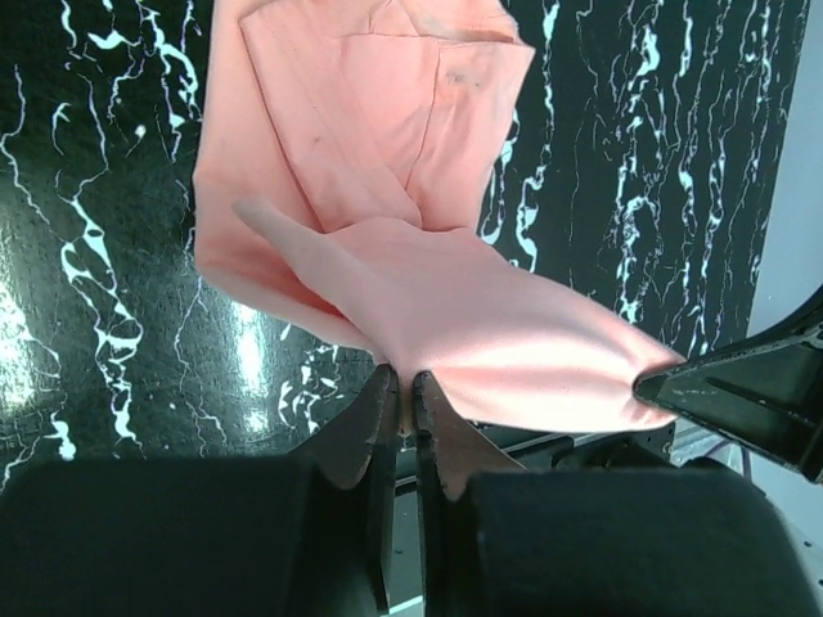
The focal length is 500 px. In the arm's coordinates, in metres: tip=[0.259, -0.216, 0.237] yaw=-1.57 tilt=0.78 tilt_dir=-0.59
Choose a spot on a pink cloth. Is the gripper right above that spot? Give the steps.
Pink cloth: pixel (358, 115)
Where the gripper would land: (407, 378)
Gap right in the image: about 0.076 m, ignoring height (the point only appears left of the landing spot because of the viewpoint)
Gap up in the image: about 0.104 m
Image right, in the arm's axes = (cos(yaw), sin(yaw)) = (cos(-1.57), sin(-1.57)) = (0.001, -1.000)
Image up, in the arm's axes = (-sin(yaw), cos(yaw)) = (1.000, 0.001)
Move = gap right * image right + gap up * image up = 0.076 * (0.001, -1.000) + 0.104 * (1.000, 0.001) = (0.104, -0.076) m
New position = tip + move = (0.259, -0.216) + (0.104, -0.076) = (0.363, -0.292) m
Length of the move = sqrt(0.104^2 + (-0.076)^2) = 0.129 m
Lined up (within 0.02 m)? 0.129 >= 0.02, so no
